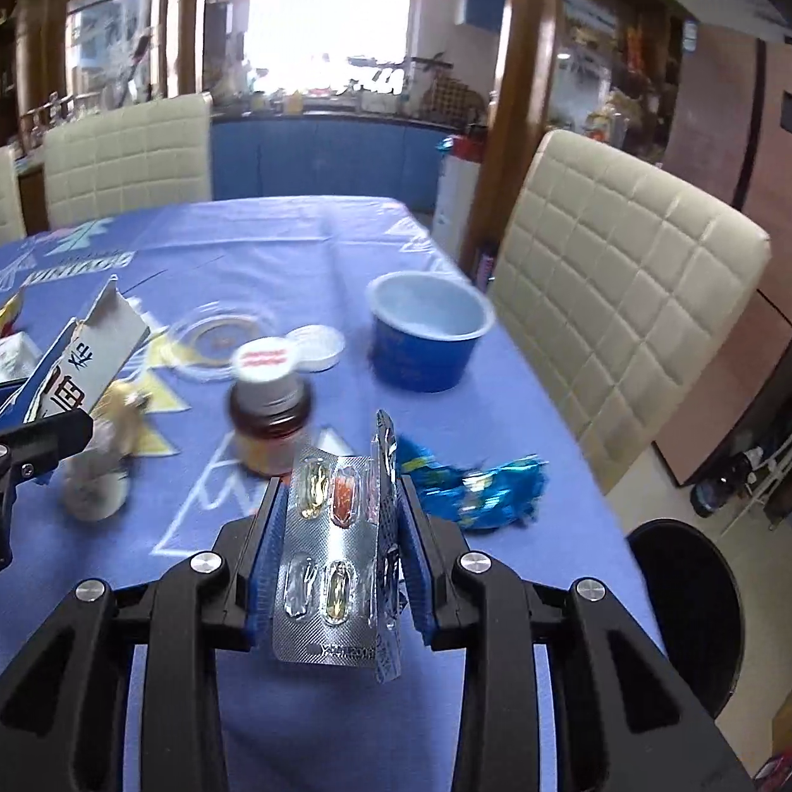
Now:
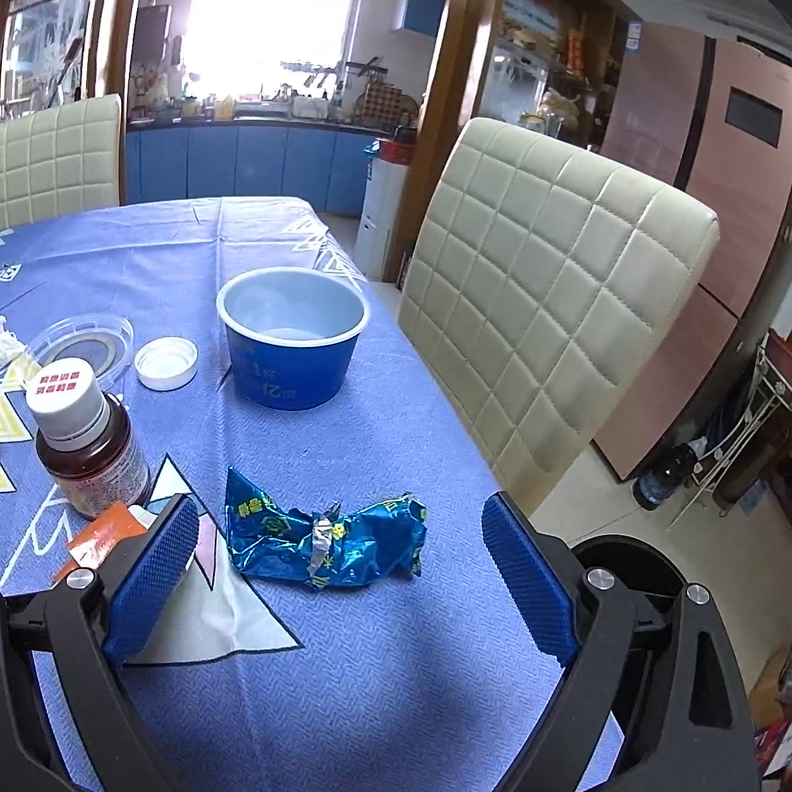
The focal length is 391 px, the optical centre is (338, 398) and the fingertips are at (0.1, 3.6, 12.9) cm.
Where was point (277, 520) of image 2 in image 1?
[434, 474]
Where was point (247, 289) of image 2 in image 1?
[386, 288]
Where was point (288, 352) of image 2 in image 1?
[438, 344]
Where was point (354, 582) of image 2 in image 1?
[487, 525]
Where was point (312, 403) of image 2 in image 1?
[443, 387]
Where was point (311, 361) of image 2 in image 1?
[453, 352]
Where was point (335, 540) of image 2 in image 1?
[485, 488]
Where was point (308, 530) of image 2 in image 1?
[458, 482]
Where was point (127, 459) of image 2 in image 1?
[306, 427]
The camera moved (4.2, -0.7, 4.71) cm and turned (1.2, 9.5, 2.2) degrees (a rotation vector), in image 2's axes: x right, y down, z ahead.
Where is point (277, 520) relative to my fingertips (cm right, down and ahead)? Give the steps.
In image 1: (434, 474)
Lens distortion: too large to triangulate
Estimated depth ≈ 14.0 cm
Right of the camera ≈ -2.3 cm
Down from the camera ≈ 4.6 cm
From the fingertips = (right, down, depth) - fingertips = (-2.3, 4.6, 14.0) - (0.1, 3.6, 12.9) = (-2.4, 1.0, 1.1) cm
Would closing now pinch that exact spot? maybe
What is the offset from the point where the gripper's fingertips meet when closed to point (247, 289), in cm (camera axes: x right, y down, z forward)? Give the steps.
In image 1: (386, 288)
Lens distortion: too large to triangulate
Estimated depth ≈ 22.8 cm
Right of the camera ≈ -5.6 cm
Down from the camera ≈ -6.6 cm
From the fingertips = (right, down, depth) - fingertips = (-5.6, -6.6, 22.8) - (0.1, 3.6, 12.9) = (-5.7, -10.2, 9.9) cm
Would closing now pinch that exact spot? no
